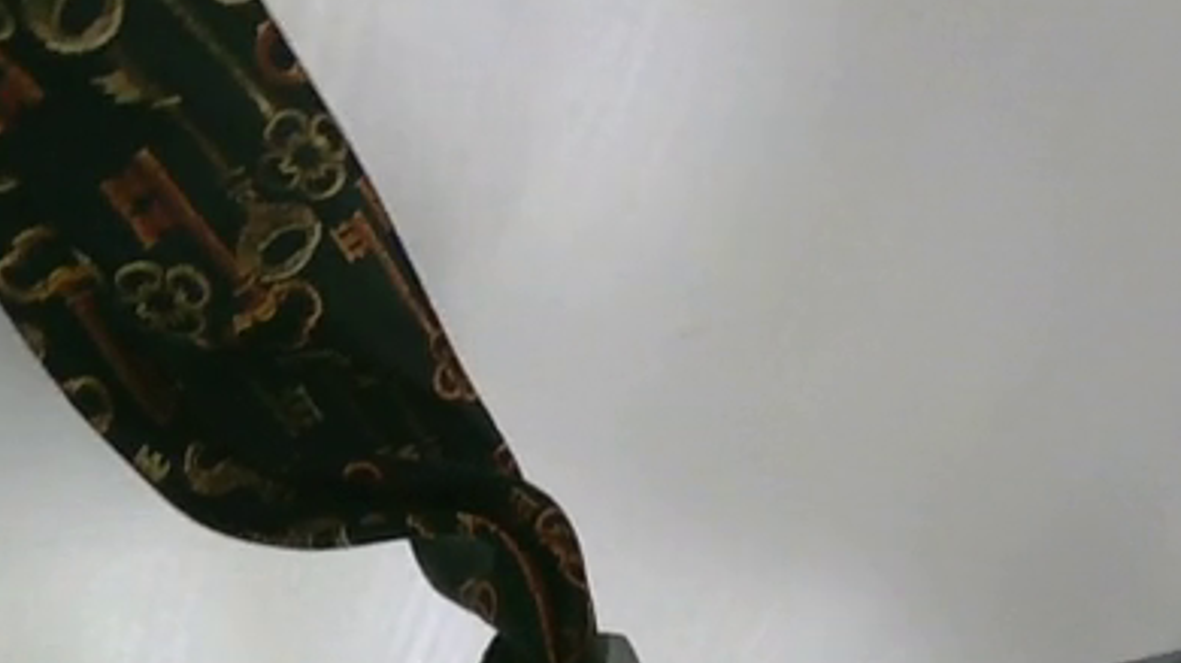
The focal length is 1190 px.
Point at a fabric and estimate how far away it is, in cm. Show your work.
Pixel: (174, 171)
Opposite edges: (51, 378), (352, 158)
Size in pixels = √((352 − 51)² + (378 − 158)²) = 373 px
Real size ≈ 4.5 cm
Distance = focal length × real size / size in pixels = 1190 × 4.5 / 373 = 14.4 cm
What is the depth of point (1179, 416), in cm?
33.1
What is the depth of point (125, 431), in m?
0.148
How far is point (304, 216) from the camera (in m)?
0.143
